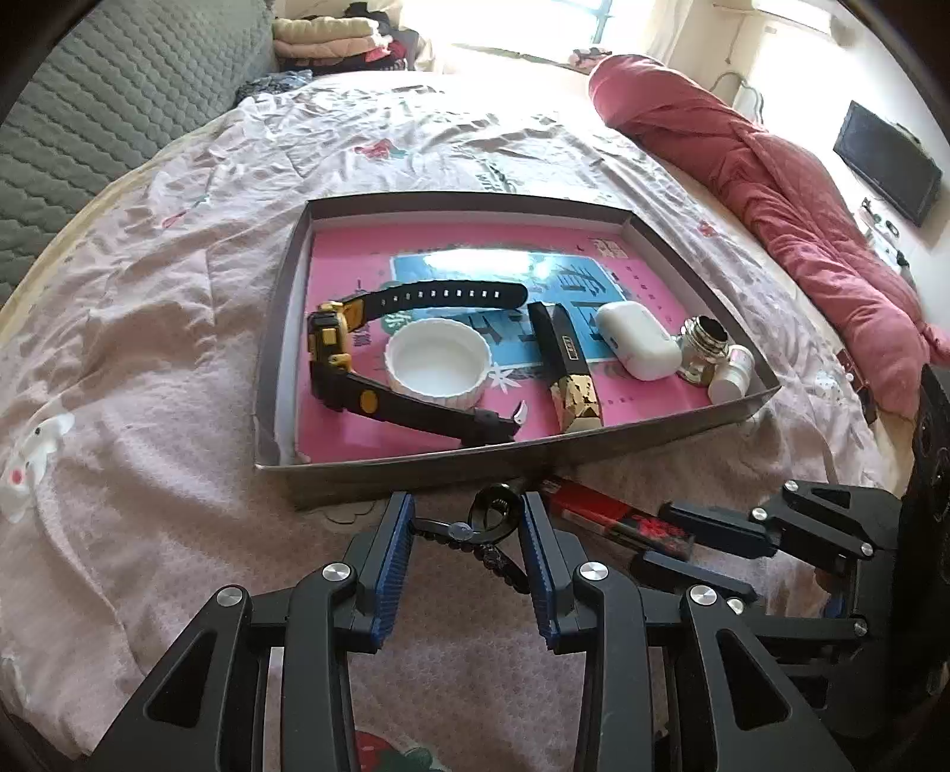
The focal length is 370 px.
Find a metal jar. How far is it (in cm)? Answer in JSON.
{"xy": [705, 351], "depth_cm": 19.5}
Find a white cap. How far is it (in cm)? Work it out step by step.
Location: (437, 363)
Edge pixels: (386, 345), (488, 374)
Size in the image = √((488 − 386)² + (374 − 345)²) = 106 px
Actual size ≈ 5.0 cm
Distance from the camera = focal length × actual size / size in the image = 370 × 5.0 / 106 = 17.5 cm
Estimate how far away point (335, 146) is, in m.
0.374
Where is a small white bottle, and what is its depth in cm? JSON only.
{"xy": [733, 380], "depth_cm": 18.3}
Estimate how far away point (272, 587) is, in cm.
11.4
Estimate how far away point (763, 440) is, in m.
0.194
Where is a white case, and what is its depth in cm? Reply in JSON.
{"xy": [635, 337], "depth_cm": 19.5}
